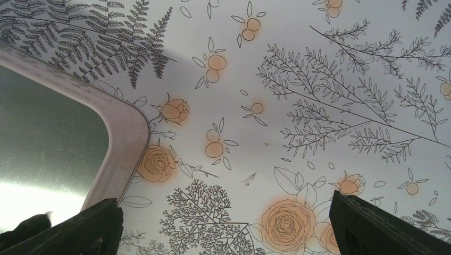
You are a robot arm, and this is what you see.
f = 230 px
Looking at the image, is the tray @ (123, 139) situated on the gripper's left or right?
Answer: I'm going with left.
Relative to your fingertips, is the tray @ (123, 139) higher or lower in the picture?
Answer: The tray @ (123, 139) is higher in the picture.
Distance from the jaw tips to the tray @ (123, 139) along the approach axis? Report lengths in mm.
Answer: Close to 28 mm.
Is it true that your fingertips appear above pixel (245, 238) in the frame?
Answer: Yes.
